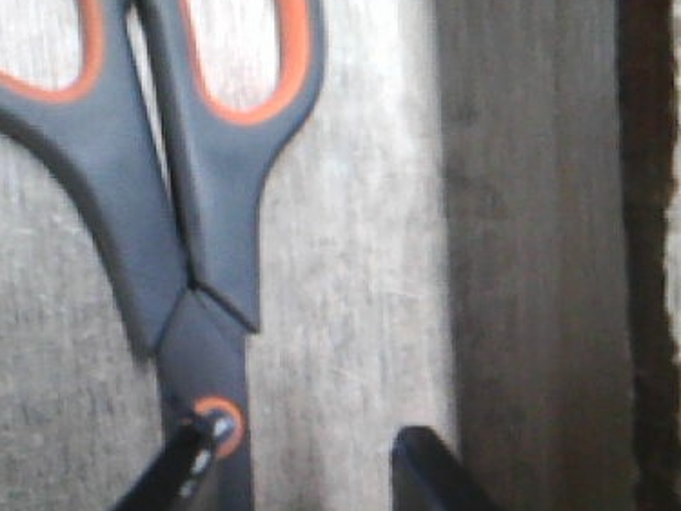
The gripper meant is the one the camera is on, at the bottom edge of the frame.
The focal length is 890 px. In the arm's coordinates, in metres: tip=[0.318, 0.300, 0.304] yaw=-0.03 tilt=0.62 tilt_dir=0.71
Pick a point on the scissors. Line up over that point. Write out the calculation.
Scissors: pixel (180, 246)
Going straight down, the gripper lands at: (178, 426)
Offset right in the image ~ 0.000 m
Offset up in the image ~ 0.035 m
Image right, in the arm's axes = (cos(yaw), sin(yaw)) = (cos(-0.03), sin(-0.03)) = (1.000, -0.030)
Image up, in the arm's axes = (-sin(yaw), cos(yaw)) = (0.030, 1.000)
Move = offset right * image right + offset up * image up = 0.000 * (1.000, -0.030) + 0.035 * (0.030, 1.000) = (0.001, 0.035) m
Target = tip + move = (0.318, 0.300) + (0.001, 0.035) = (0.319, 0.335) m
Distance to move = sqrt(0.001**2 + 0.035**2) = 0.035 m
Already lined up (within 0.02 m)? 0.035 >= 0.02, so no
